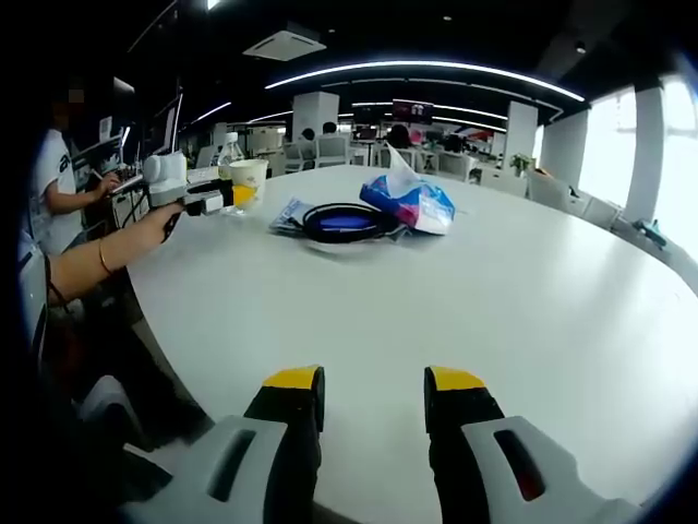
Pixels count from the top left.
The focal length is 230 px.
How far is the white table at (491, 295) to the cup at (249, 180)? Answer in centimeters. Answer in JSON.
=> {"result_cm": 40.1}
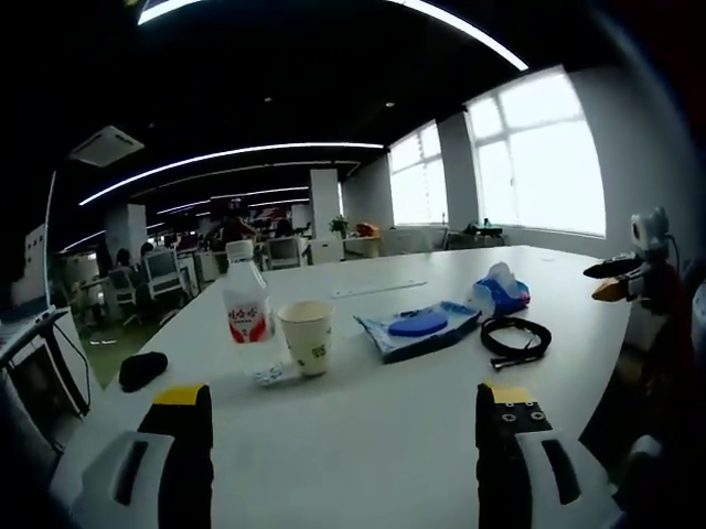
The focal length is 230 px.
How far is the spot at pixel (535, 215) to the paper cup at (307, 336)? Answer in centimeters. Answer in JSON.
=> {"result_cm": 258.5}
